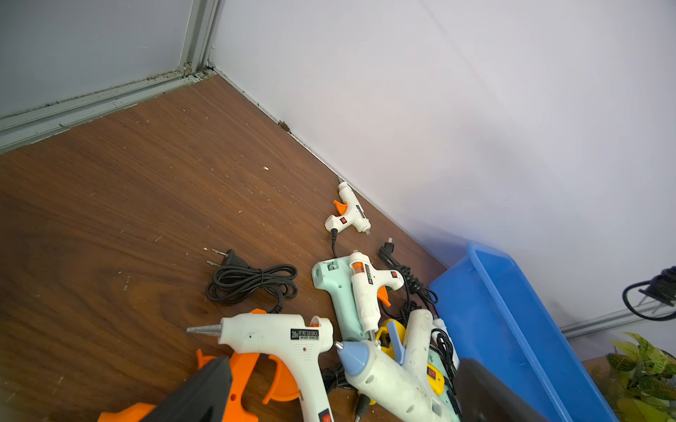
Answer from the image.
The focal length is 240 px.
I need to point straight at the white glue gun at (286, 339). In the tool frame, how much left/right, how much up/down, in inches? 1.8 in to the left, 3.4 in down
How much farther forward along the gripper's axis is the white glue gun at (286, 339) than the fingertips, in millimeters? About 81 mm
